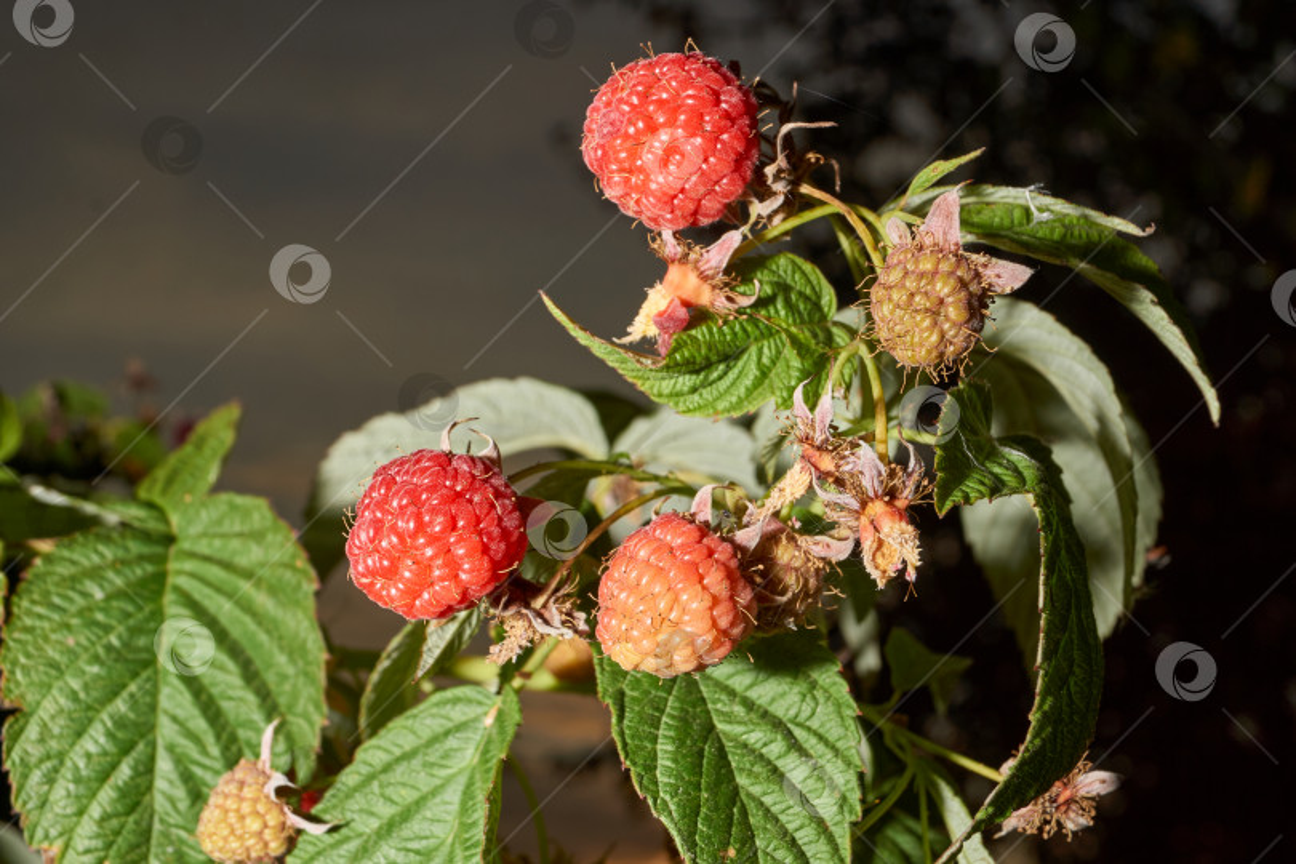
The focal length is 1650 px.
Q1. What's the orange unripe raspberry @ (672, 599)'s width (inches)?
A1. Probably around 0.7 in.

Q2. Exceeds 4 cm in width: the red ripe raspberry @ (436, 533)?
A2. no

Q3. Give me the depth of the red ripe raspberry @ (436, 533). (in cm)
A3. Somewhere near 18.2 cm.

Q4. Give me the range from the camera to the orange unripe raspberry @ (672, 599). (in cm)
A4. Close to 17.6 cm.

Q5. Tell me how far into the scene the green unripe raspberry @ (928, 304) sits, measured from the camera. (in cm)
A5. 17.8 cm, roughly.

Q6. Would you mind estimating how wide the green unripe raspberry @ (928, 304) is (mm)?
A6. I'd say 13 mm.

